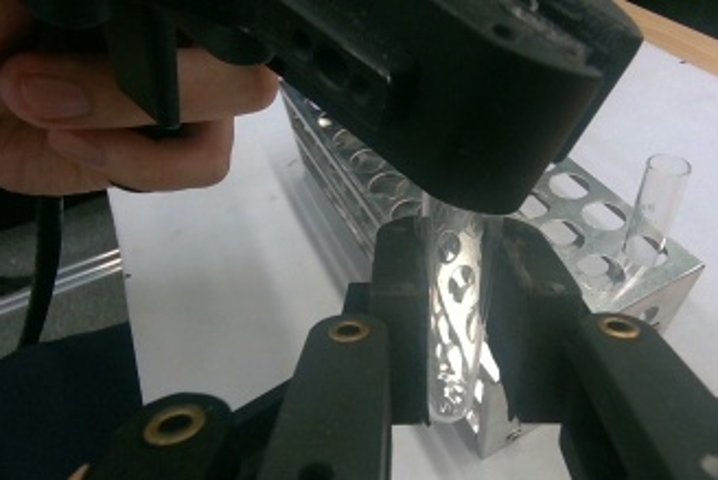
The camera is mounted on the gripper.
Quick check: width of the test tube at column 666, row 174 in mm? Roughly is fine.
Something like 15 mm.
From the image, estimate how long the test tube at column 666, row 174 really is. Answer in mm. Roughly is fine.
About 47 mm, I think.
How far does the camera sit from the test tube at column 666, row 174 in mm? Roughly is fine.
It's 168 mm away.
